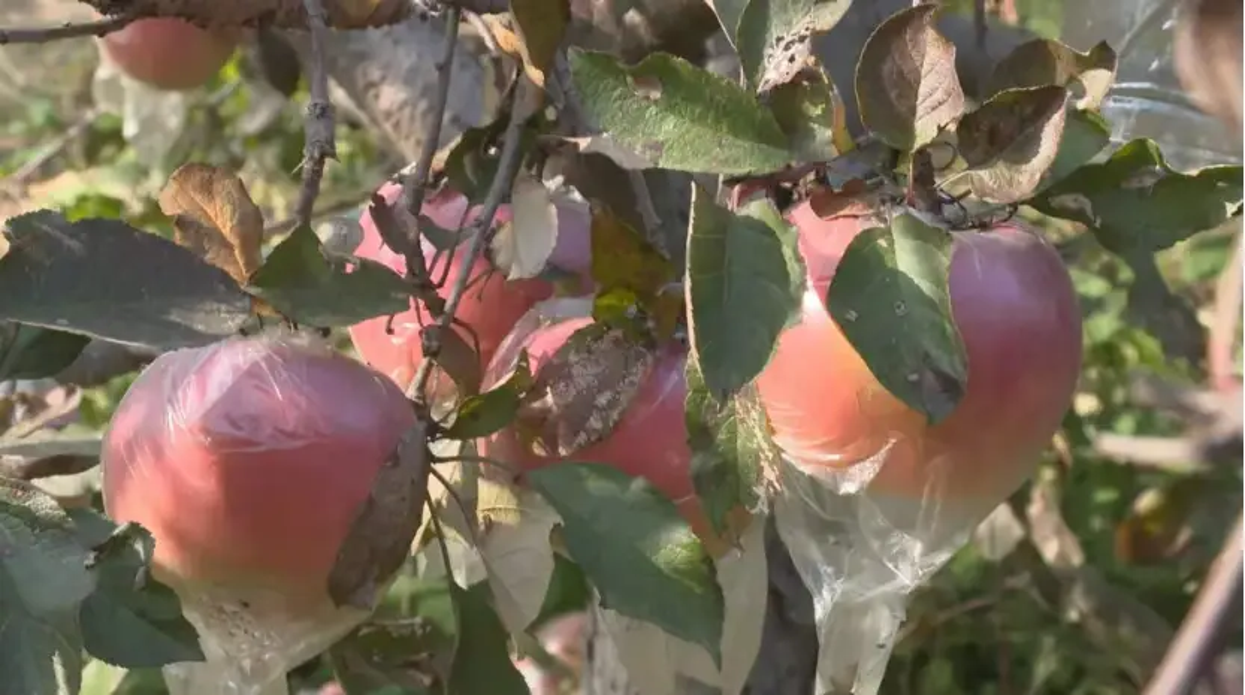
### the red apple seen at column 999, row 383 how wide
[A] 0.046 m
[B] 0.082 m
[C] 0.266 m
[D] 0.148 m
[B]

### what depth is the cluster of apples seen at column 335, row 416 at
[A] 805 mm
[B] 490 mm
[B]

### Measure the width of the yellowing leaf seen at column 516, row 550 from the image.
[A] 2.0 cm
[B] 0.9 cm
[A]

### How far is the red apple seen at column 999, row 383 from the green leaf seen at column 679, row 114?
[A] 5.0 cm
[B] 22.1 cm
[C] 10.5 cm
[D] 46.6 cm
[C]

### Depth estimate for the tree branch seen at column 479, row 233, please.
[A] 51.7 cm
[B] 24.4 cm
[A]

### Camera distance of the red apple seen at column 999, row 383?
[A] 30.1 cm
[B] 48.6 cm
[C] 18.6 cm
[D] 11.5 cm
[B]

